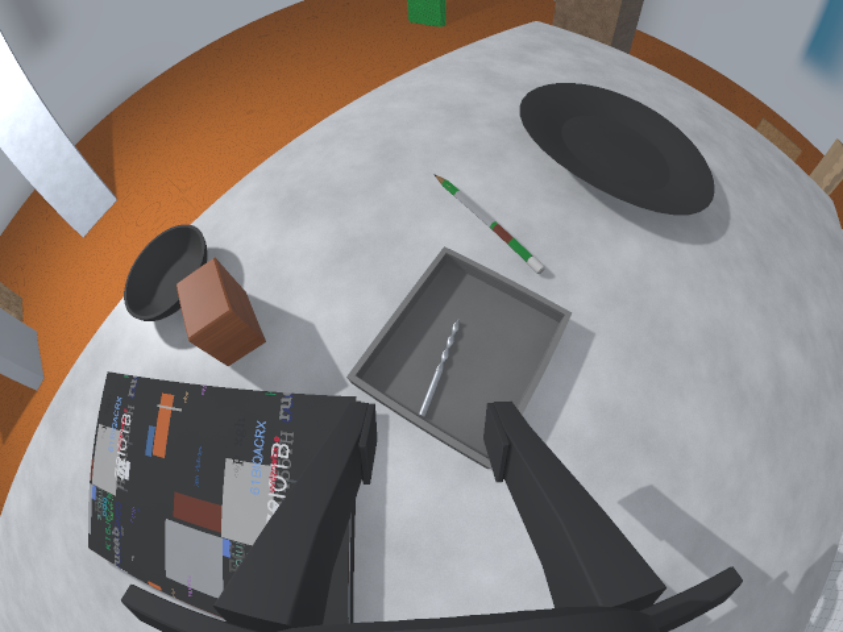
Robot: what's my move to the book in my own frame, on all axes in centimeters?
It's 13.3 cm left, 6.8 cm down and 2.2 cm forward.
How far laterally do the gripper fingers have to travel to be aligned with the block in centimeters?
About 11.5 cm left.
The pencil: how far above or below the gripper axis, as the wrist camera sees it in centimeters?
Estimate: 7.0 cm up.
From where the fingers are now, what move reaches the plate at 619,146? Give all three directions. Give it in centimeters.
Approximately 20.5 cm right, 16.3 cm up and 21.1 cm forward.
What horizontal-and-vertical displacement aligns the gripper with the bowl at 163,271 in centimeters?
Roughly 22.7 cm left and 4.3 cm up.
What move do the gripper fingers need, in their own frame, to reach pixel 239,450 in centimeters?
Roughly 10.8 cm left, 5.0 cm down and 3.6 cm forward.
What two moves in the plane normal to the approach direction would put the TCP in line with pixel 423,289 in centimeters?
Translate 0.1 cm left and 2.9 cm up.
